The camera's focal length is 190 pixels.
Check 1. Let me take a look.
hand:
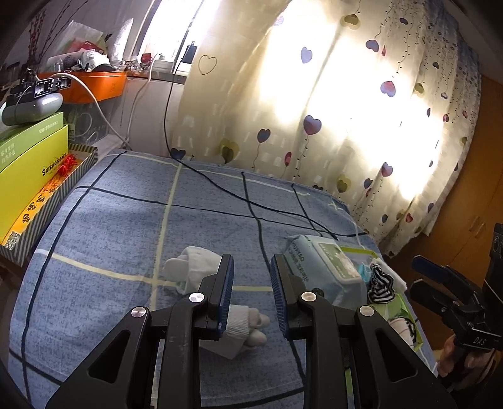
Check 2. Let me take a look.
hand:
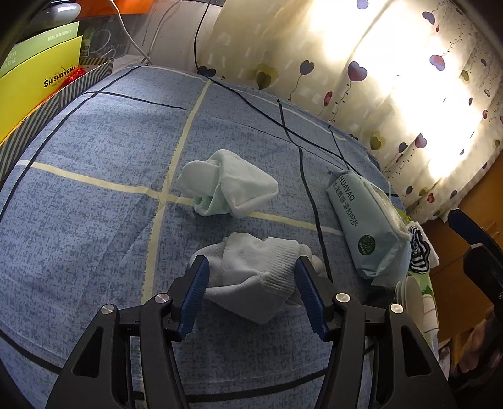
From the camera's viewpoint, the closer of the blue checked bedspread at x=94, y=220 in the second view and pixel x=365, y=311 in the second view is pixel x=365, y=311 in the second view.
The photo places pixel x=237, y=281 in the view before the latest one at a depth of 25.9 cm.
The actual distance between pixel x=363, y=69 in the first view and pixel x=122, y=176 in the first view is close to 77.3 cm.
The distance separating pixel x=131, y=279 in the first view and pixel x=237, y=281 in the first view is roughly 14.5 cm.
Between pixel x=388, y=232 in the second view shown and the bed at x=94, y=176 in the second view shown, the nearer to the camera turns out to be the bed at x=94, y=176 in the second view shown.
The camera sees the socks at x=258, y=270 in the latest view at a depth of 10.9 cm.
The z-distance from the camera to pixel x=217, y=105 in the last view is 28.6 cm.
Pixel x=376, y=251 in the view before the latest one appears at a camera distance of 48.7 cm.
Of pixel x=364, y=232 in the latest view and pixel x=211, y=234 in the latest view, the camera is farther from pixel x=364, y=232 in the latest view.
